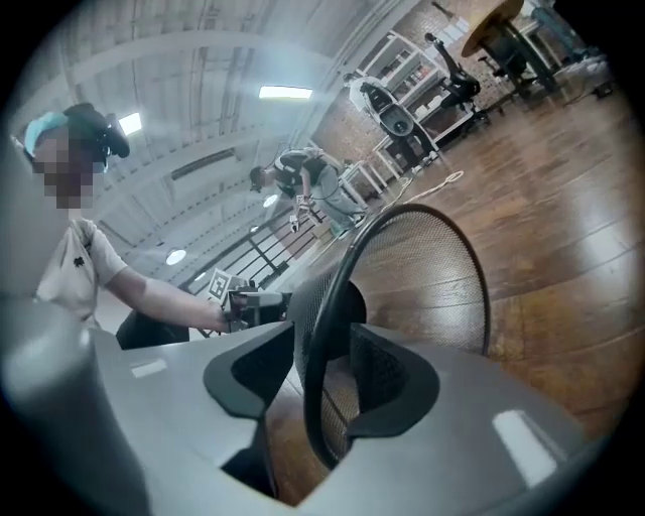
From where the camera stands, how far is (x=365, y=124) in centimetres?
277.7

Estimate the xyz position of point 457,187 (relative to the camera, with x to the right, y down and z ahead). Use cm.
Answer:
(61.2, -30.2, 52.8)

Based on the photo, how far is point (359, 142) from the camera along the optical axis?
3099mm

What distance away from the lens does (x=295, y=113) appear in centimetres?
291.1

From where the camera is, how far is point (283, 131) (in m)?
3.210

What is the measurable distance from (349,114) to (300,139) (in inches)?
59.59

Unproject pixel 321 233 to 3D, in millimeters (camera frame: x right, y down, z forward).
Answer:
(-14, -346, 2513)

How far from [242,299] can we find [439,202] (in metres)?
0.822

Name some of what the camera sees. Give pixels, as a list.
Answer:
- thin rim wire (328,301)

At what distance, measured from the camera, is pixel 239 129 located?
232.5 cm

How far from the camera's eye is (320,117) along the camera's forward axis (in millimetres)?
3110

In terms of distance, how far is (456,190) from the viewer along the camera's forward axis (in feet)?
1.695

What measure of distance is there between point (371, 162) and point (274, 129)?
2.466m

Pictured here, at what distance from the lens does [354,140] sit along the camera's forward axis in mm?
3127

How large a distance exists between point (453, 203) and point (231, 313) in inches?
31.38
